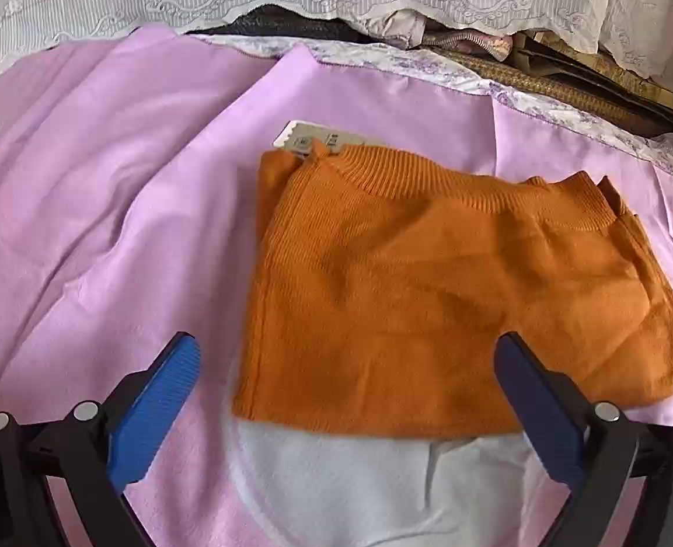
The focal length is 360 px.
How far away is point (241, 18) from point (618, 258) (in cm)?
59.4

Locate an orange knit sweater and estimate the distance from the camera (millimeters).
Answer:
(441, 286), 180 millimeters

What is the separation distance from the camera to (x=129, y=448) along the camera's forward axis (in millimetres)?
68

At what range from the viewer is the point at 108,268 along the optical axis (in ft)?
0.550

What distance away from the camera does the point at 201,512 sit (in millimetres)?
110

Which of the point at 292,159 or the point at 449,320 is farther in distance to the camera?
the point at 292,159

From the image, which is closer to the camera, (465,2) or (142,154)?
(142,154)

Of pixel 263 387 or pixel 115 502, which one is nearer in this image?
pixel 115 502

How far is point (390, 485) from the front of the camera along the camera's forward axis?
12.8 cm

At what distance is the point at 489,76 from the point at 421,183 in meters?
0.397

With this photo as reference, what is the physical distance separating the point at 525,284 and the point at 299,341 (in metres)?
0.127

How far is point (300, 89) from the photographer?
334mm

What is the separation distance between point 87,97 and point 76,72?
9.8 centimetres

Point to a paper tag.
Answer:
[313,140]

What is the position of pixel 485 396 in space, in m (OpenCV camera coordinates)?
(0.067, 0.057, 0.147)

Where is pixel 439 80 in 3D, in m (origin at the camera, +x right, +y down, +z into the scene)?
(0.121, -0.225, 0.366)

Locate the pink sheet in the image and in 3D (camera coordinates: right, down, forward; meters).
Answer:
(85, 232), at (-0.155, -0.021, 0.182)

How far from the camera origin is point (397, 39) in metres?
0.472

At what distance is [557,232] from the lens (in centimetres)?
21.9

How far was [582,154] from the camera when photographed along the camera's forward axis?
323 mm
